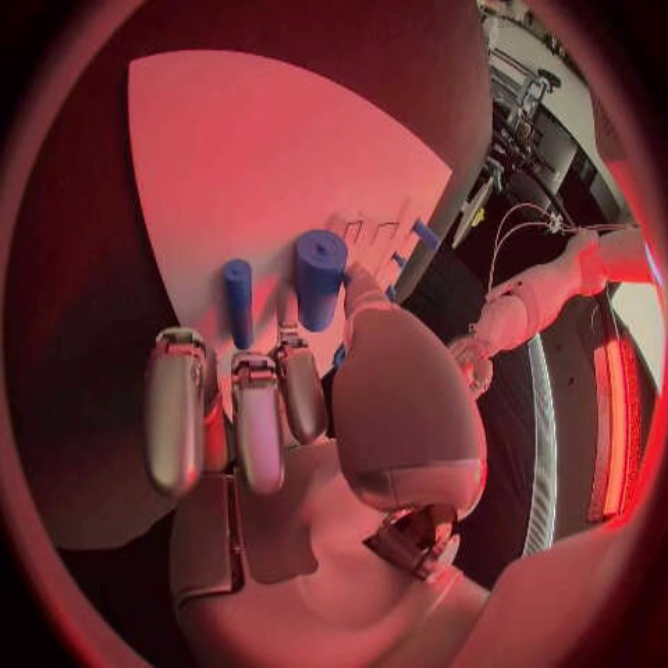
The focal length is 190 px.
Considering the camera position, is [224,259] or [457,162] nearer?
[224,259]

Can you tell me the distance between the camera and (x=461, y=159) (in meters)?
0.236

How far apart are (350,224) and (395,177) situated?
0.249 ft

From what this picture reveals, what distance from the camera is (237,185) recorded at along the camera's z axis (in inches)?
2.63

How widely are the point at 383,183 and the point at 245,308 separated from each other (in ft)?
0.456

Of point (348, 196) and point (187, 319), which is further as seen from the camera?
point (348, 196)

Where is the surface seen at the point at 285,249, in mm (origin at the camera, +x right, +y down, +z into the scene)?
(-28, -43, 113)

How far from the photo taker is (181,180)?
4.8 cm

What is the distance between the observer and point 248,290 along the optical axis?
89mm

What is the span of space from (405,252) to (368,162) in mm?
213

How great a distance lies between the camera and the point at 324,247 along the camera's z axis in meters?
0.114

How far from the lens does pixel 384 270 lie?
0.267m

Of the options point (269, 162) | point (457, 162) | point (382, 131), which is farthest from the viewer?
point (457, 162)

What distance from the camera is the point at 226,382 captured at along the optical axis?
0.474ft

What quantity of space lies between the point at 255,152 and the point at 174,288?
63mm

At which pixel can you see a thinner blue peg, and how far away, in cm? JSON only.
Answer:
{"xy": [238, 299], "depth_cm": 8.8}

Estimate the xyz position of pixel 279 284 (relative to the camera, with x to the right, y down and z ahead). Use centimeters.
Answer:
(-3.6, -2.8, 12.8)

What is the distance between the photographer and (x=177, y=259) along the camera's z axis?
0.064 meters
